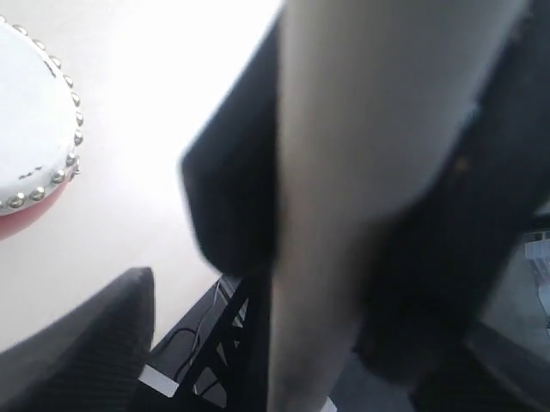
Check which of the point at (258, 376) and the point at (501, 356) is farther from the camera.
Between the point at (258, 376) and the point at (501, 356), the greater distance from the camera belongs to the point at (258, 376).

Straight-line distance, the point at (54, 330) to the point at (48, 82), in centimeters?
A straight line from the point at (54, 330) to the point at (48, 82) would be 20.5 cm long.

Taking depth into account, what's the distance between the point at (115, 220) and the point at (180, 155), in centimeters?
The 3D distance between the point at (115, 220) and the point at (180, 155) comes to 10.2 cm.

Is the point at (131, 327) farther from the camera than the point at (180, 155), or is it the other way around?
Of the two, the point at (131, 327) and the point at (180, 155), the farther is the point at (180, 155).

How far from the camera would you say the point at (115, 220) is, in centimeters?
The camera sees the point at (115, 220) at a depth of 36.6 cm.

What's farther from the viewpoint: the point at (54, 330) or the point at (48, 82)?
Seen from the camera, of the point at (54, 330) and the point at (48, 82) the further one is the point at (48, 82).

